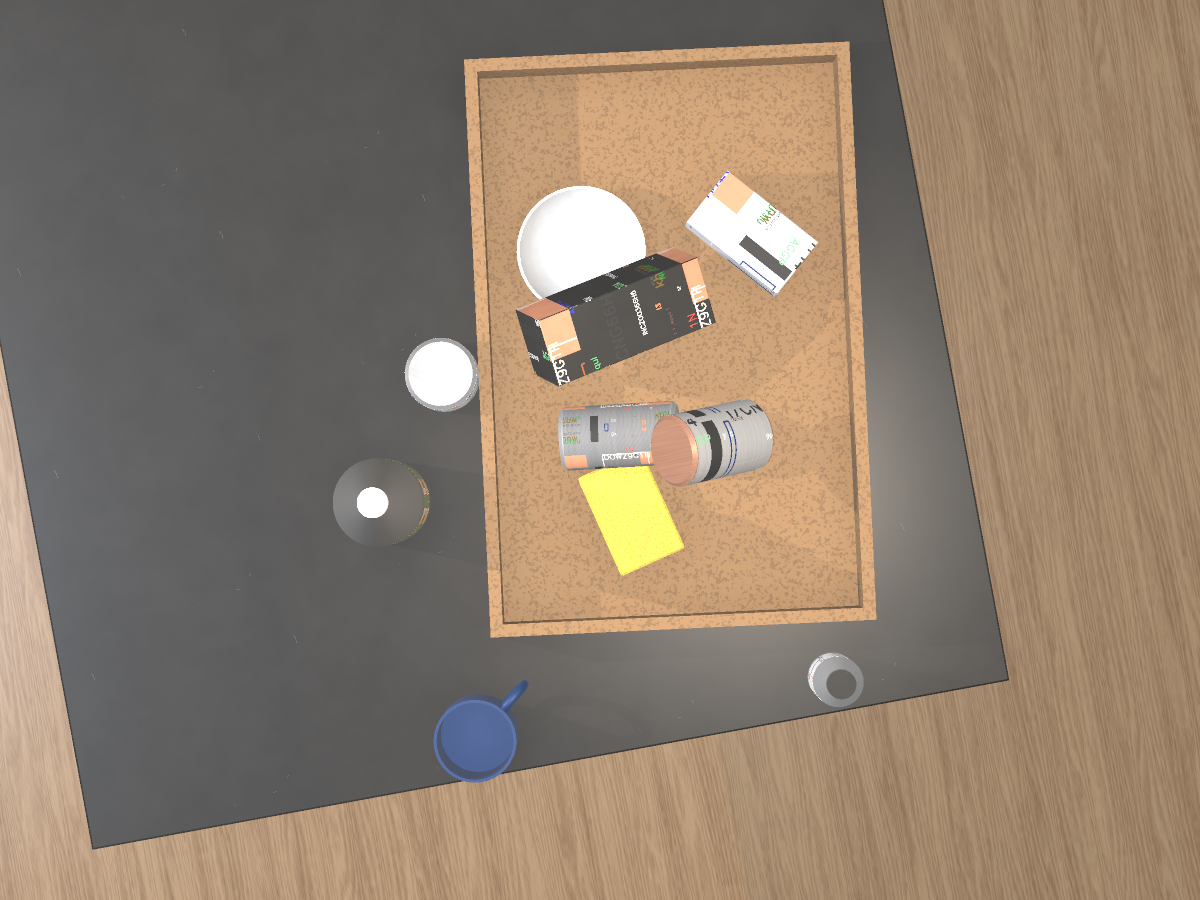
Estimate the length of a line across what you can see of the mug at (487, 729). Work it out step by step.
Real span ≈ 8.5 cm
Opposite edges: (439, 720), (518, 735)
Span in pixels = sqrt((518 - 439)^2 + (735 - 720)^2) = 80 px
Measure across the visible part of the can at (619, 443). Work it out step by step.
Real span ≈ 6.6 cm
Opposite edges: (617, 404), (621, 467)
Span in pixels = sqrt((621 - 617)^2 + (467 - 404)^2) = 63 px
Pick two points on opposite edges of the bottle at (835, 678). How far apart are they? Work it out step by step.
Real span ≈ 5.0 cm
Opposite edges: (818, 697), (852, 662)
Span in pixels = sqrt((852 - 818)^2 + (697 - 662)^2) = 49 px
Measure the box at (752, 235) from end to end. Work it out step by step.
Real span ≈ 11.8 cm
Opposite edges: (706, 198), (795, 269)
Span in pixels = sqrt((795 - 706)^2 + (269 - 198)^2) = 114 px
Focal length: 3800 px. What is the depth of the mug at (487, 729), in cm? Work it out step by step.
Distance = focal length * real span / span in pixels = 3800 * 8.5 / 80 = 403.8 cm
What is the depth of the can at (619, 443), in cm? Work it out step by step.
Distance = focal length * real span / span in pixels = 3800 * 6.6 / 63 = 398.1 cm
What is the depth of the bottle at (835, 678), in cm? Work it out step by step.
Distance = focal length * real span / span in pixels = 3800 * 5.0 / 49 = 387.8 cm
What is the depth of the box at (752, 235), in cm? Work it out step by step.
Distance = focal length * real span / span in pixels = 3800 * 11.8 / 114 = 393.3 cm
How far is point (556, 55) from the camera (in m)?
3.94
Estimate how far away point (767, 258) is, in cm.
393.8
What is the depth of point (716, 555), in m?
4.01
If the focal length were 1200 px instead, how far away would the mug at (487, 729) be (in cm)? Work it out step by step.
Distance = focal length * real span / span in pixels = 1200 * 8.5 / 80 = 127.5 cm
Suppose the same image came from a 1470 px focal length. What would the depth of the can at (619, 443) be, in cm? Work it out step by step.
Distance = focal length * real span / span in pixels = 1470 * 6.6 / 63 = 154.0 cm
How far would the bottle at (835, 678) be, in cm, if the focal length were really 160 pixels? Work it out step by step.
Distance = focal length * real span / span in pixels = 160 * 5.0 / 49 = 16.3 cm
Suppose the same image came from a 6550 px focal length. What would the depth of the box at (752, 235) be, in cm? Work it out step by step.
Distance = focal length * real span / span in pixels = 6550 * 11.8 / 114 = 678.0 cm
